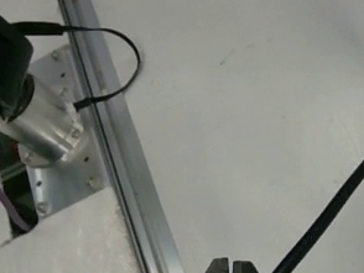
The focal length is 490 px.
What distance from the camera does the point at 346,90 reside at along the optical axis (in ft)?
1.51

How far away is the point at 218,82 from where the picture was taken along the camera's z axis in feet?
1.70

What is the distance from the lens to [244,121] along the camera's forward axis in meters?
0.49

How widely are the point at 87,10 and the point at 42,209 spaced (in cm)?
25.8

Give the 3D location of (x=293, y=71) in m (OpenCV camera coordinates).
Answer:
(0.113, -0.066, 0.490)

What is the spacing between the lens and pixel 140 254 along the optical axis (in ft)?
1.53

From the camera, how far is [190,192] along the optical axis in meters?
0.48

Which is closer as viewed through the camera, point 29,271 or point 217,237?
point 217,237

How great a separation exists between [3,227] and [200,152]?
233 millimetres

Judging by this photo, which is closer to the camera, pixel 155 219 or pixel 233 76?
pixel 155 219

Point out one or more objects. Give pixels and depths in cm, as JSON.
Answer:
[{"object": "metal rail", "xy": [135, 174], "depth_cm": 50.9}]

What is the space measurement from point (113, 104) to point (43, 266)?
18.8 centimetres

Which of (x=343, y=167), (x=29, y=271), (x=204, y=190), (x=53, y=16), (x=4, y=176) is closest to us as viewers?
(x=343, y=167)

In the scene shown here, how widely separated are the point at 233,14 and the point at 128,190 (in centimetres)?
22.4

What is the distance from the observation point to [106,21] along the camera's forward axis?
0.61m

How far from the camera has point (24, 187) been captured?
54.6cm

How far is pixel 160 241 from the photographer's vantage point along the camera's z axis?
1.531ft

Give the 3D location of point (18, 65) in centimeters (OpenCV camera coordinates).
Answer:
(-14.0, -6.0, 44.7)
